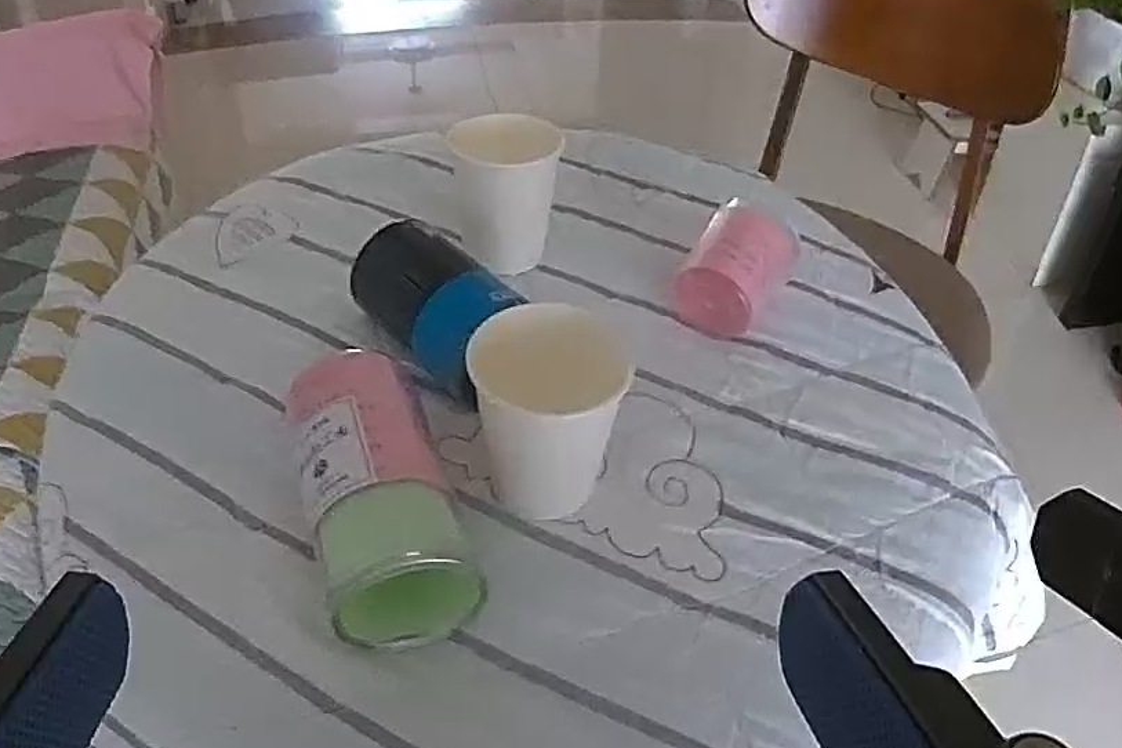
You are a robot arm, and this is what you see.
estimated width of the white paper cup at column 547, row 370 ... 63 millimeters
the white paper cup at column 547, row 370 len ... 99 millimeters
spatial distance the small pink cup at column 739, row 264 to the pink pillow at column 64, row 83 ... 1312 millimeters
